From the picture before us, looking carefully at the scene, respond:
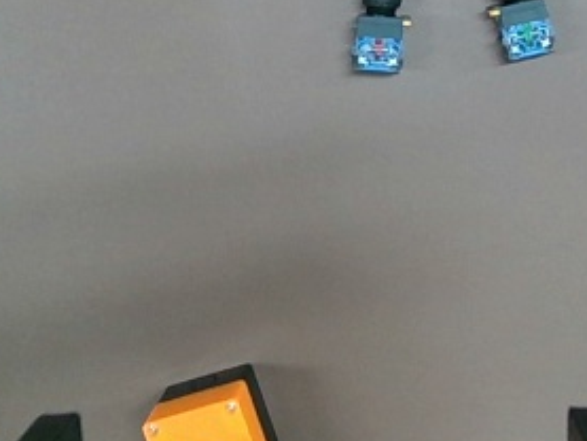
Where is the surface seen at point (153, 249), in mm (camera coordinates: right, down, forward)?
(-104, 20, 643)

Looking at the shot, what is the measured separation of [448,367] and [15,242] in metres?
0.344

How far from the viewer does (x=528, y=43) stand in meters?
0.548

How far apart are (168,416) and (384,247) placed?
19.5 cm

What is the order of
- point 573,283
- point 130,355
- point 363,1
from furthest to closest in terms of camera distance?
point 130,355
point 573,283
point 363,1

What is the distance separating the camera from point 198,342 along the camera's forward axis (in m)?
0.656

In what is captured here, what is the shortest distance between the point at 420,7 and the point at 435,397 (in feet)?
0.981

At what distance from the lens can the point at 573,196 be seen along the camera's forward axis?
0.597m

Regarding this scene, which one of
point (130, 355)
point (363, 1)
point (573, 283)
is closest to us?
point (363, 1)

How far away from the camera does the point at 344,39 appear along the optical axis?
59.0cm

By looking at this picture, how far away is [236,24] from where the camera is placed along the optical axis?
596 mm

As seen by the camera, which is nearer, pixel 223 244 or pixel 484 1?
pixel 484 1

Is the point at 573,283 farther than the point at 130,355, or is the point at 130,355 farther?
the point at 130,355

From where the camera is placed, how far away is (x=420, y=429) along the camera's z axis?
653mm

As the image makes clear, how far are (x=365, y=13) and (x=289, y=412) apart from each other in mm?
313

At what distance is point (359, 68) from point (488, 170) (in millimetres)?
125

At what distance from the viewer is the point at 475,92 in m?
0.587

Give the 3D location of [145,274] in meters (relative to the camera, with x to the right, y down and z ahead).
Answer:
(-0.111, 0.039, 0.648)

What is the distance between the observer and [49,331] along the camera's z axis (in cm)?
66.8

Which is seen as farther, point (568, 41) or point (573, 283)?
point (573, 283)

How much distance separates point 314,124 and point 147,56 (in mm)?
133

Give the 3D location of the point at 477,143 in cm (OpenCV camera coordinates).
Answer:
(13.7, -5.7, 59.6)

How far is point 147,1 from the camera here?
1.968ft
